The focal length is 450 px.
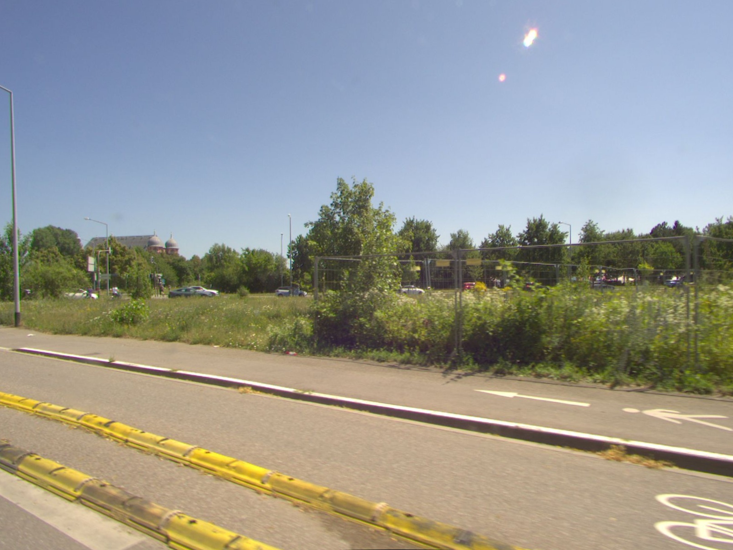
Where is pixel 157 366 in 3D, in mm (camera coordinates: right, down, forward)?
(-3805, 1615, 8480)

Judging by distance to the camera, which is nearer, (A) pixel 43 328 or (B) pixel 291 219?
(A) pixel 43 328

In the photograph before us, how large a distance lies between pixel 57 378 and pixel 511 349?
763 cm

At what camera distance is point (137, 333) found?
13.2m

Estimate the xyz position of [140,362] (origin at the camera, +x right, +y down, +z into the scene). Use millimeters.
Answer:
(-4345, 1623, 8970)

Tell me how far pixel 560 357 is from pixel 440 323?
2126 mm

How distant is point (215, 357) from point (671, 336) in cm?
812

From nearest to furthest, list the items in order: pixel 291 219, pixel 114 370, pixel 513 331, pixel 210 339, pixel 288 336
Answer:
pixel 513 331, pixel 114 370, pixel 288 336, pixel 210 339, pixel 291 219

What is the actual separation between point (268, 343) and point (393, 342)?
2987 millimetres

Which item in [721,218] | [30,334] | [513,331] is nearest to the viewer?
[513,331]

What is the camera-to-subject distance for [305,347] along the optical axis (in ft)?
31.3

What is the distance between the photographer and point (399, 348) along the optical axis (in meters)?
8.80

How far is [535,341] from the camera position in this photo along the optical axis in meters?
7.22

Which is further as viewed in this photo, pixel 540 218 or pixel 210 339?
pixel 540 218

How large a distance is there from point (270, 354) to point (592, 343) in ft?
20.1

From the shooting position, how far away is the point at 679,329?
621 centimetres

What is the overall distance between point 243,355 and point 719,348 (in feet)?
27.0

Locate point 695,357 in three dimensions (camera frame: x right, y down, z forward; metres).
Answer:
(4.82, 1.16, 6.27)

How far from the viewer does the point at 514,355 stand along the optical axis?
7.40 meters

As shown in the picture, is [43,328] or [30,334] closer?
[30,334]

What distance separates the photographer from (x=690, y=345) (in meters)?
5.97

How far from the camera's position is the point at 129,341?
1208 cm

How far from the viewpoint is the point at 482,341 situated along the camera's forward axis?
25.3 feet
